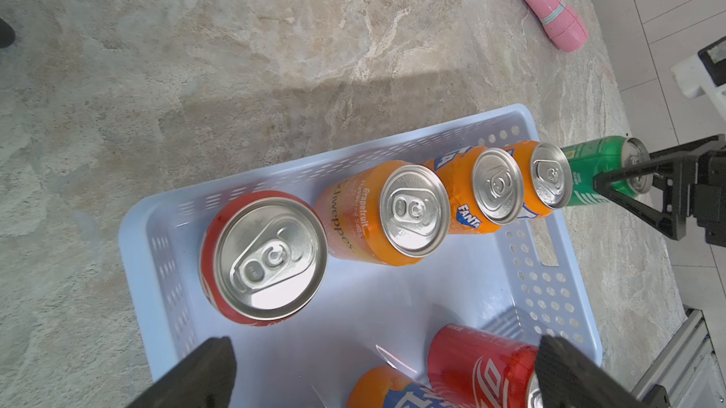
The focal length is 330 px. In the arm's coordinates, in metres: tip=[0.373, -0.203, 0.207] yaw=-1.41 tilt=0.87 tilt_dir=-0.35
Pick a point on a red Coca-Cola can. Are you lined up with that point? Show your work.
Red Coca-Cola can: at (480, 366)
Going straight down, the gripper lands at: (308, 310)
Offset right in the image ~ 0.150 m
Offset up in the image ~ -0.054 m
Image right, in the arm's axes = (cos(yaw), sin(yaw)) = (cos(-1.41), sin(-1.41)) = (0.160, -0.987)
Image up, in the arm's axes = (-sin(yaw), cos(yaw)) = (0.987, 0.160)
Move = offset right * image right + offset up * image up = 0.150 * (0.160, -0.987) + (-0.054) * (0.987, 0.160) = (-0.029, -0.157) m
Goal = tip + move = (0.373, -0.203) + (-0.029, -0.157) = (0.344, -0.360) m
Length of the move = sqrt((-0.029)**2 + (-0.157)**2) = 0.160 m
Lined up (within 0.02 m)? 0.160 >= 0.02, so no
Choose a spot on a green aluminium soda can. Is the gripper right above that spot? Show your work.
Green aluminium soda can: at (598, 156)
Going straight down, the gripper lands at: (308, 310)
Offset right in the image ~ 0.294 m
Offset up in the image ~ 0.114 m
Image right, in the arm's axes = (cos(yaw), sin(yaw)) = (cos(-1.41), sin(-1.41)) = (0.160, -0.987)
Image up, in the arm's axes = (-sin(yaw), cos(yaw)) = (0.987, 0.160)
Move = offset right * image right + offset up * image up = 0.294 * (0.160, -0.987) + 0.114 * (0.987, 0.160) = (0.160, -0.272) m
Goal = tip + move = (0.373, -0.203) + (0.160, -0.272) = (0.533, -0.475) m
Length of the move = sqrt(0.160**2 + (-0.272)**2) = 0.316 m
Lined up (within 0.02 m)? 0.316 >= 0.02, so no
